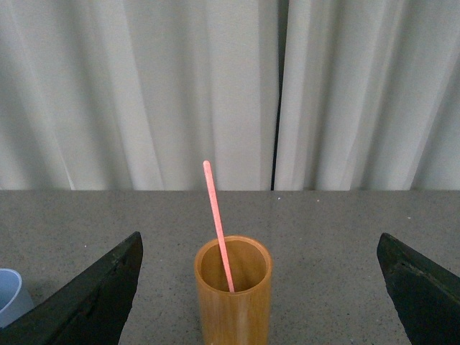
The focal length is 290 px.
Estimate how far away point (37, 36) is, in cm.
48.0
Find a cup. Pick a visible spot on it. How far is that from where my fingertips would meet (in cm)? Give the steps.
Where the fingertips would meet: pixel (253, 240), depth ~ 10.0 cm
Cup: pixel (235, 318), depth ~ 27.1 cm
Forward = object depth - fingertip depth = 27.1 - 10.0 = 17.1 cm
Right of the fingertips ~ -0.3 cm
Down from the fingertips ~ 11.3 cm
Distance = sqrt(forward**2 + right**2 + down**2) = sqrt(17.1**2 + (-0.3)**2 + 11.3**2) = 20.5 cm
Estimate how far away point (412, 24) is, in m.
0.498
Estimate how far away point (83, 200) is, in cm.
61.0
